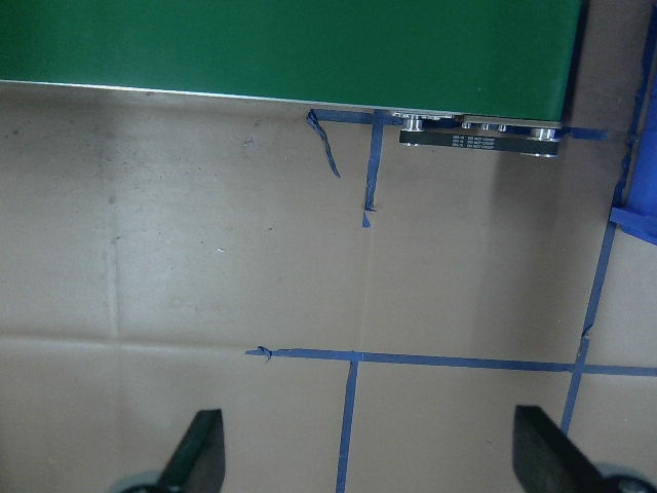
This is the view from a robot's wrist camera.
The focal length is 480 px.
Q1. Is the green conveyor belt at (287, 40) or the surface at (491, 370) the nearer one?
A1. the green conveyor belt at (287, 40)

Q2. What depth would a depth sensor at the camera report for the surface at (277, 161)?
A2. 44.5 cm

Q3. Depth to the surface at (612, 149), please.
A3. 44.6 cm

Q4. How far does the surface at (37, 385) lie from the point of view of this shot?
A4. 50.0 cm

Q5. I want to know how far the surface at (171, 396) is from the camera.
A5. 50.6 cm

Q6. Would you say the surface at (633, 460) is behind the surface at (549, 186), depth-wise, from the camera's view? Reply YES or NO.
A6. YES

